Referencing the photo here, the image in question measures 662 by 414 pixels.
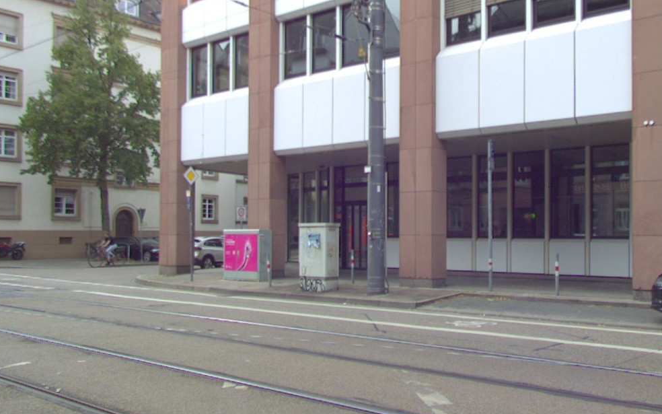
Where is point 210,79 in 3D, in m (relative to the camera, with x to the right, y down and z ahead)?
(-4.11, -4.25, 23.57)

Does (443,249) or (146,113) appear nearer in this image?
(443,249)

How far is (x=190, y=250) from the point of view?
24332 mm

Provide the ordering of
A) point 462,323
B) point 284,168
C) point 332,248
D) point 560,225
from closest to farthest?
point 462,323, point 332,248, point 560,225, point 284,168

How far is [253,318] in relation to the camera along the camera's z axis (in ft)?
39.7

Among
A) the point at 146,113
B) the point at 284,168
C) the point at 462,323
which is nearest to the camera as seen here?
the point at 462,323

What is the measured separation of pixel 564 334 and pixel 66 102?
30737 mm

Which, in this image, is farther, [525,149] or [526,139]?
[525,149]

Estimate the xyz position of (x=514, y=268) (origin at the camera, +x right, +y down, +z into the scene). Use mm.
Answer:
(5412, 1765, 19401)

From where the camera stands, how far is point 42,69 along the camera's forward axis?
40789 millimetres

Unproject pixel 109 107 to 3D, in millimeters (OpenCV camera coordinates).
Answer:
(-11365, -5007, 35799)

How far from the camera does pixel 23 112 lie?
40.0m

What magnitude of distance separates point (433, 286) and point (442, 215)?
69.0 inches

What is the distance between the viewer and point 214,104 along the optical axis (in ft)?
75.2

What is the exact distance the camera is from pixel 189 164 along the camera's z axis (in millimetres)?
23816

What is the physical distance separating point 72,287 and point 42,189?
21.6 m

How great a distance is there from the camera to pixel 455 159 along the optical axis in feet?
68.3

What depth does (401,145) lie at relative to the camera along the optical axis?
56.9 feet

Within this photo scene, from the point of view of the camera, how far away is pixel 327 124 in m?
19.3

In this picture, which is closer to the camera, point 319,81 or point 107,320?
point 107,320

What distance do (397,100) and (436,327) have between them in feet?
26.4

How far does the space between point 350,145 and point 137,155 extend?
2278 cm

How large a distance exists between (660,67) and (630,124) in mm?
1733
